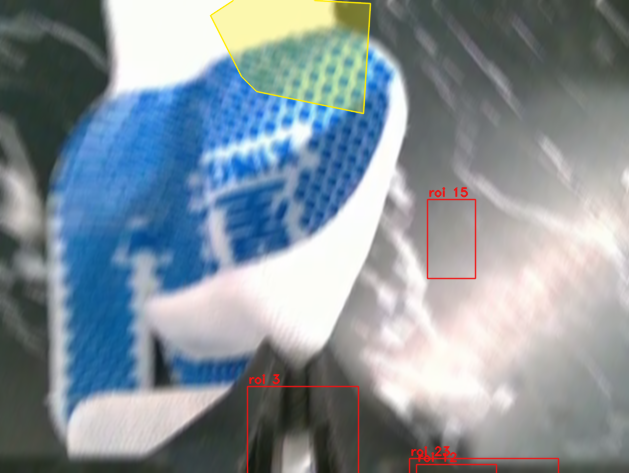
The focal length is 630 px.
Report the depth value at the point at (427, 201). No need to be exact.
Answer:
20 centimeters
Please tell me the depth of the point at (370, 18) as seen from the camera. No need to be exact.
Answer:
19 centimeters
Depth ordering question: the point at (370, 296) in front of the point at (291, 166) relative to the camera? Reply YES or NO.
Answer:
NO
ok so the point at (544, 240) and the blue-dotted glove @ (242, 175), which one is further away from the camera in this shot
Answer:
the point at (544, 240)
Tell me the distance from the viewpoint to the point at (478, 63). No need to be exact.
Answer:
19 centimeters
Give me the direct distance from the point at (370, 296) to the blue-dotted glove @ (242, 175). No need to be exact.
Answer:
7 centimeters
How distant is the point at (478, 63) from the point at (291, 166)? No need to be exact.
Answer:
8 centimeters
